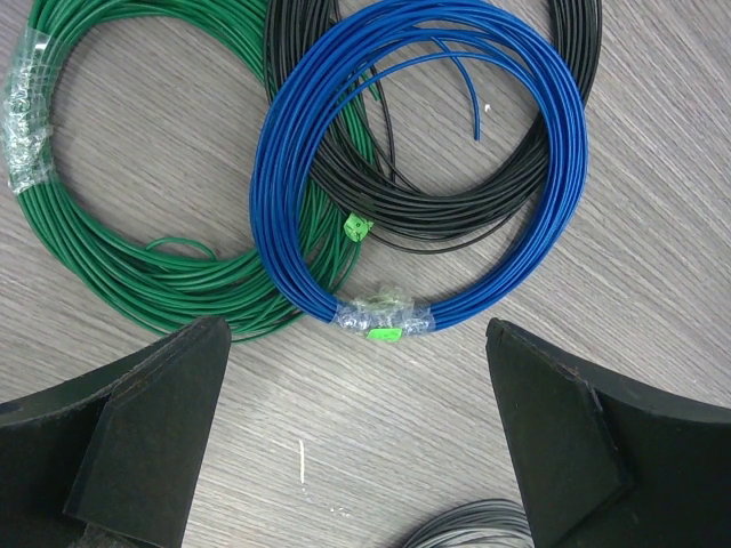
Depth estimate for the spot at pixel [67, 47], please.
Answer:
Somewhere near 147 millimetres.
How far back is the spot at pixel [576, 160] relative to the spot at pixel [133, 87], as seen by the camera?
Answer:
Roughly 37 millimetres farther from the camera.
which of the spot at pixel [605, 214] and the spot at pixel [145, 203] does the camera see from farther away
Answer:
It's the spot at pixel [605, 214].
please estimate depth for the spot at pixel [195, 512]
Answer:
It's 209 millimetres away.
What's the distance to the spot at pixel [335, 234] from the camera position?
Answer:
It's 188 millimetres away.
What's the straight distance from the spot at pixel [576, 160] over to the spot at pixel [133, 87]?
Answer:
About 183 millimetres apart.
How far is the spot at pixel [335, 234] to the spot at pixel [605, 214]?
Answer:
It's about 142 millimetres.
